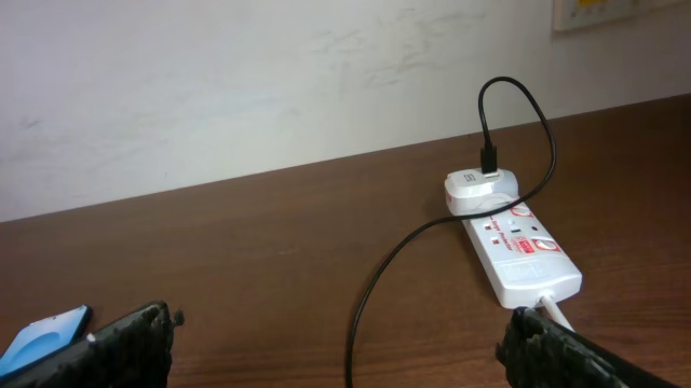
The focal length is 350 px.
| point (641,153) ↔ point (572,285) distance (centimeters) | 29.2 |
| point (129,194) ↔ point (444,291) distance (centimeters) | 63.0 |
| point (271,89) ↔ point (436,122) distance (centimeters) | 28.4 |
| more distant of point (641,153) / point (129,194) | point (129,194) |
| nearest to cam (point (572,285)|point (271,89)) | point (572,285) |
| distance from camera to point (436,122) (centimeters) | 60.2 |
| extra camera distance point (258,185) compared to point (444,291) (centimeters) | 28.4 |
